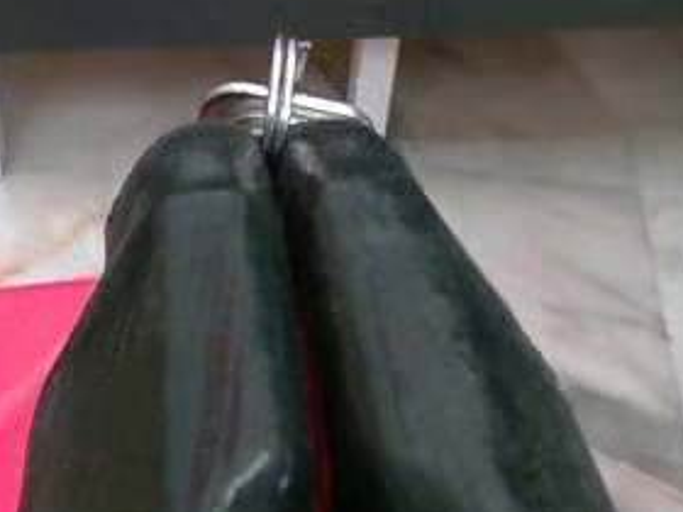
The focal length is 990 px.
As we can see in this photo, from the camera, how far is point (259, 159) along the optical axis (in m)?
0.08

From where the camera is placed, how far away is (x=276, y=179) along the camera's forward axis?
84 mm

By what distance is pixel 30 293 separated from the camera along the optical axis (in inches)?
13.05

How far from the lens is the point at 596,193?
104.9 cm

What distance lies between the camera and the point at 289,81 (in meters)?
0.10

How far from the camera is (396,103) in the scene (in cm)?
111.8

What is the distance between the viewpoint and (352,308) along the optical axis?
6.5 cm
